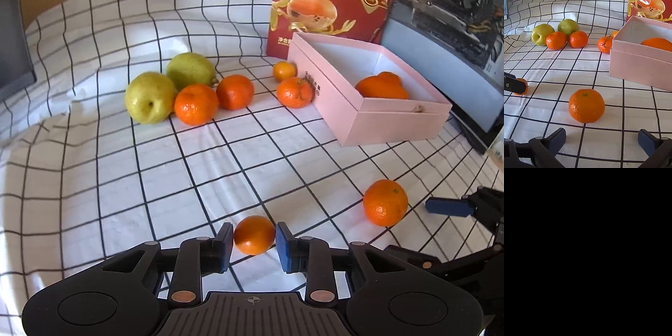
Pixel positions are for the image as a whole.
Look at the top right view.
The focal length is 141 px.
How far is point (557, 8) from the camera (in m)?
0.367
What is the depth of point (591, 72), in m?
0.250
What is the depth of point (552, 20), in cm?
37.8
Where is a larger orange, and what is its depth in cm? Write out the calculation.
Pixel: (586, 105)
Opposite edges: (568, 106), (605, 105)
Size in pixels = sqrt((605 - 568)^2 + (106 - 105)^2) = 37 px
True size ≈ 4.3 cm
Distance from the camera = focal length * true size / size in pixels = 141 * 4.3 / 37 = 16.4 cm
